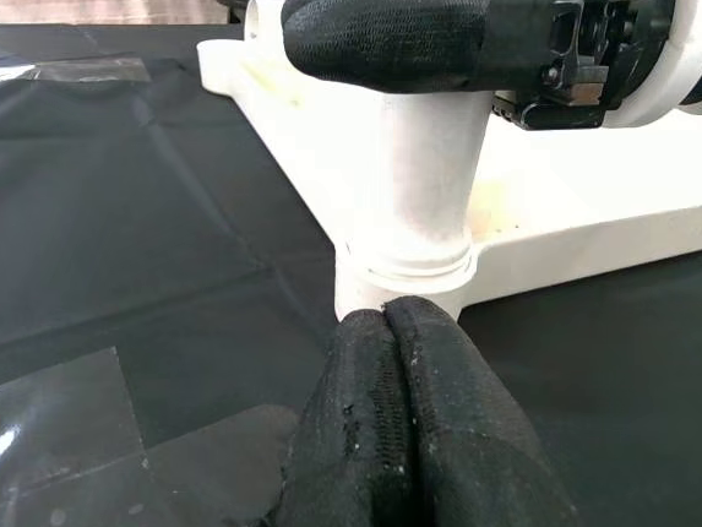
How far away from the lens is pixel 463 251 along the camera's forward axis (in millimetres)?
176

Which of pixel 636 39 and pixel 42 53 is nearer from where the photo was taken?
pixel 636 39

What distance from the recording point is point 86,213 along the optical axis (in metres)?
0.26

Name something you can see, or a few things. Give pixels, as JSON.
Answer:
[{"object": "clear plastic sheet", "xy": [49, 427]}]

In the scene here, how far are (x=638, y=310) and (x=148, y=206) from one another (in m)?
0.26

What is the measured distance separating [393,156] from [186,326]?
0.11 m

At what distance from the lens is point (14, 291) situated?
209 mm

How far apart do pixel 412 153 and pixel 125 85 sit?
348 mm

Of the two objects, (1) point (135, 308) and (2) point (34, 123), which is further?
(2) point (34, 123)

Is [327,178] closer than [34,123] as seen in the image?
Yes

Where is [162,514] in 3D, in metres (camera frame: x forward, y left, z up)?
(0.140, 0.053, -0.071)

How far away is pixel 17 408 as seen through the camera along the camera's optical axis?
0.16 meters

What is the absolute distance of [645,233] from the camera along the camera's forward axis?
23.0 centimetres

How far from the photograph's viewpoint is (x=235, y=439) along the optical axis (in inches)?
6.35

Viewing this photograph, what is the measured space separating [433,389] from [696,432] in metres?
0.17

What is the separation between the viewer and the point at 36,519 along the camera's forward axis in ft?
0.45

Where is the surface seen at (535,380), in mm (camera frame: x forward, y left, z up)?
(193, -73, -46)

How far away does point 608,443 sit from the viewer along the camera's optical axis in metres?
0.17
